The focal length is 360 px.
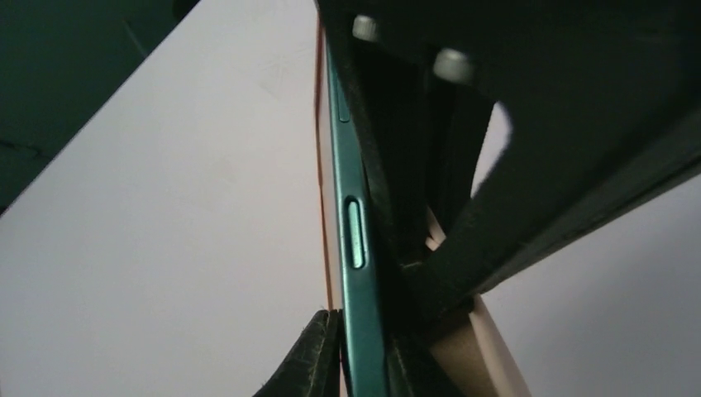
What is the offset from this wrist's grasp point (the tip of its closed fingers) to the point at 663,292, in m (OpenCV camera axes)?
(0.236, 0.038, 0.175)

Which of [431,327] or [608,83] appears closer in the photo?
[608,83]

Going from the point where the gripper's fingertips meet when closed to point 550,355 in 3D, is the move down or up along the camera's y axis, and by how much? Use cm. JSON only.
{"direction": "down", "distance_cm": 9.3}

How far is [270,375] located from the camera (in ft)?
1.22

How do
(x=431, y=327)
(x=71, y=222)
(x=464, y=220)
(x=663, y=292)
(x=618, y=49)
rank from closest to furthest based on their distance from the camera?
(x=618, y=49)
(x=464, y=220)
(x=431, y=327)
(x=663, y=292)
(x=71, y=222)

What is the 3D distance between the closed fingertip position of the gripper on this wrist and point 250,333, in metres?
0.34

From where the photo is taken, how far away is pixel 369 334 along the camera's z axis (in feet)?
0.25

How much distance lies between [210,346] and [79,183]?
364mm

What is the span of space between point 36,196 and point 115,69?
150.9cm

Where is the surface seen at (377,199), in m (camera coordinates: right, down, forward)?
(0.006, 0.000, 0.080)

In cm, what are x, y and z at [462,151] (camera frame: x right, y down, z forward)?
(2.6, -1.1, 8.4)

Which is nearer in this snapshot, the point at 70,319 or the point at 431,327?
the point at 431,327

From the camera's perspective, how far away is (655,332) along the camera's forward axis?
267 millimetres

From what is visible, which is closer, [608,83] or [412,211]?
[608,83]

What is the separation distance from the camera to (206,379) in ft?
1.30

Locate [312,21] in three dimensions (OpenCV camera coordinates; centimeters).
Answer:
(-5.1, -22.7, 46.1)

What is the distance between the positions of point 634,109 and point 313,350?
6.1 centimetres

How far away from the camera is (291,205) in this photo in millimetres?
406

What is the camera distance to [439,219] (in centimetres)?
8.8

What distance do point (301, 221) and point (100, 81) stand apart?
1.95 meters

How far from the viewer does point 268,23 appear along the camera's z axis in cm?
49.0

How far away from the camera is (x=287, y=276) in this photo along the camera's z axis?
388 millimetres

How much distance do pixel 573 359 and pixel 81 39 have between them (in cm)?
213.3

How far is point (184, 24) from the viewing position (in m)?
0.56

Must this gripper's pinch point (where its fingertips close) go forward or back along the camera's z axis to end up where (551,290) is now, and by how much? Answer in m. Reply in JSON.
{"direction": "forward", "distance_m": 0.201}

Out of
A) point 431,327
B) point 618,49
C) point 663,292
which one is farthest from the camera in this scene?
point 663,292

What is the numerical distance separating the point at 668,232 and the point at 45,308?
75.2 centimetres
